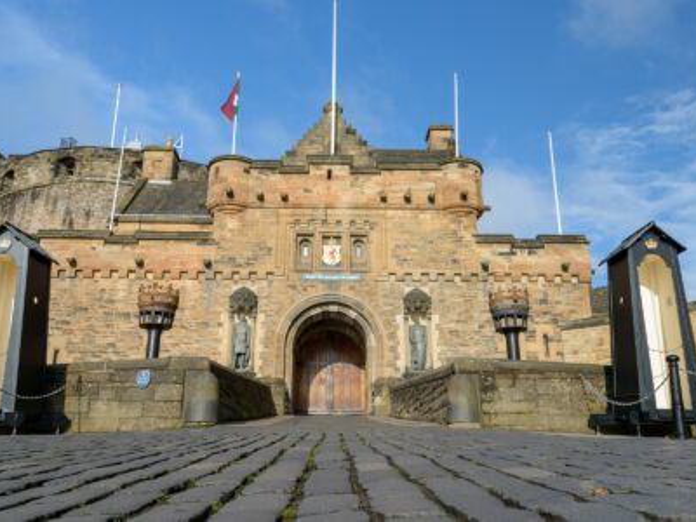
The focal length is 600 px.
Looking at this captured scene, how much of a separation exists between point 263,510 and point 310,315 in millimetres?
18892

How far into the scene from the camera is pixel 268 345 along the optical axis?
67.0 ft

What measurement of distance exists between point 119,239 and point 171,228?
370 cm

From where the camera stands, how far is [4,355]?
11.2 m

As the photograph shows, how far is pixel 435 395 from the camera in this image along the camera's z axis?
12.0 m

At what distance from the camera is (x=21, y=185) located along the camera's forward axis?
4016 cm

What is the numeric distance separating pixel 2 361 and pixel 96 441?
5.67 meters

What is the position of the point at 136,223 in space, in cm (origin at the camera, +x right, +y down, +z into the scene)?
(-866, -153, 2451)

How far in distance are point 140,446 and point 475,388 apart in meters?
6.51

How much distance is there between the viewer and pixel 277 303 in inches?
818

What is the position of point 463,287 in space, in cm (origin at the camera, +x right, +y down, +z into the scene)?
(409, 95, 2110)

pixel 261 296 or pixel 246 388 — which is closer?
pixel 246 388

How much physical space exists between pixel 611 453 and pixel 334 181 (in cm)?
1835

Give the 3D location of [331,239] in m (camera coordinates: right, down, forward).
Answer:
(-0.60, -0.79, 21.78)

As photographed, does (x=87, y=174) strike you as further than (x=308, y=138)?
Yes

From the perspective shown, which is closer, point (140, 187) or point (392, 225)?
point (392, 225)

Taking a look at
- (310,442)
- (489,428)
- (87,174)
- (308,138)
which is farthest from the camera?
(87,174)

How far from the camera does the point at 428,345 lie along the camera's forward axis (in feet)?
67.0

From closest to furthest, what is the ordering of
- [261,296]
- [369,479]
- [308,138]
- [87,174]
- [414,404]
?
[369,479] → [414,404] → [261,296] → [308,138] → [87,174]

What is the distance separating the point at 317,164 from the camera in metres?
22.4

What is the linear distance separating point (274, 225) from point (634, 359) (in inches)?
553

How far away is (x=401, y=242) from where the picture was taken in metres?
21.7

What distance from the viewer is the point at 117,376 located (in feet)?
36.0
